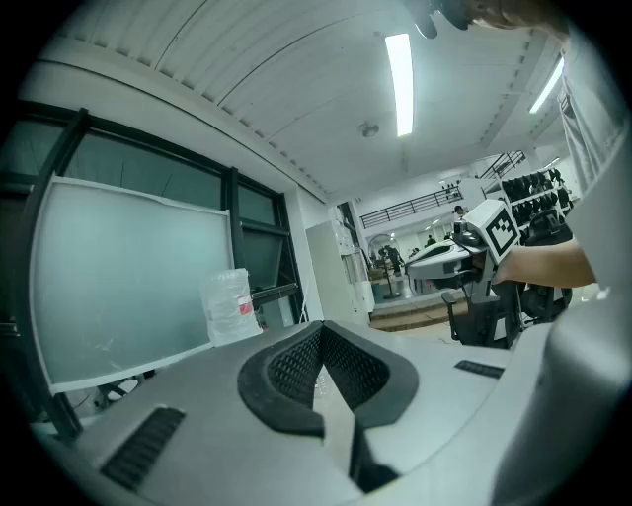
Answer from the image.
**Question:** Straight-line distance, the spot at (333, 158) to the bottle seen at (228, 306)? (Unit: feet) Leave out the unit.
**Answer:** 7.8

**Question:** Depth reading at the bottle seen at (228, 306)? (Unit: feet) Leave out the unit.
**Answer:** 2.2

**Question:** Checking: how far is the spot at (331, 272) from my camera right now? (Unit: feet) Leave out the unit.
**Answer:** 6.3

**Question:** Is the spot at (429, 316) less than 3 feet from the camera? Answer yes or no.
**Answer:** no

**Question:** For the spot at (430, 197) and the spot at (333, 158), whose distance to the camera is larger?
**Answer:** spot at (430, 197)

**Question:** how far apart the spot at (213, 159) and the spot at (384, 136)
(Unit: feet) Leave out the unit.
**Answer:** 7.4

**Question:** Would you say the spot at (384, 136) is behind the spot at (213, 159), depth-wise, from the camera's view? Answer yes or no.
**Answer:** yes

